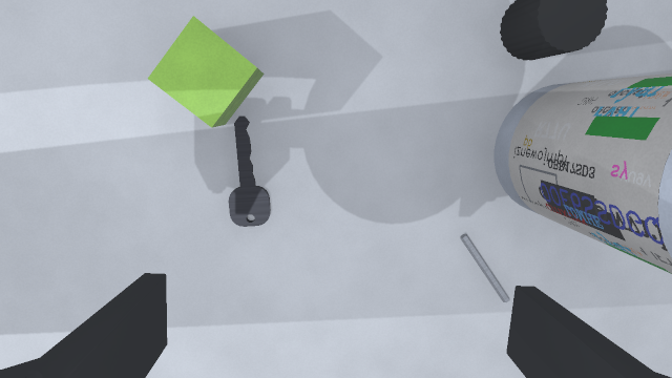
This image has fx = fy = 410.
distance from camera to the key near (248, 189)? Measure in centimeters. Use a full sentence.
Relative to the camera, the key near (248, 189) sits at a depth of 19.3 cm.
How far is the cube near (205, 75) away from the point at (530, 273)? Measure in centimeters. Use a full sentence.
The direct distance between the cube near (205, 75) and the point at (530, 273) works out to 18.6 cm.
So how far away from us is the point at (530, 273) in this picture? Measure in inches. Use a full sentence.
The camera sees the point at (530, 273) at a depth of 8.6 in.
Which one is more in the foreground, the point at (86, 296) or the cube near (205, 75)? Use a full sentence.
Of the two, the point at (86, 296) and the cube near (205, 75), the one nearest the camera is the cube near (205, 75).
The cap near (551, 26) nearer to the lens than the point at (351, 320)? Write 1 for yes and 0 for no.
1
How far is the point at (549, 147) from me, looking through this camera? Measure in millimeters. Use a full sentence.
The estimated depth of the point at (549, 147) from the camera is 158 mm.
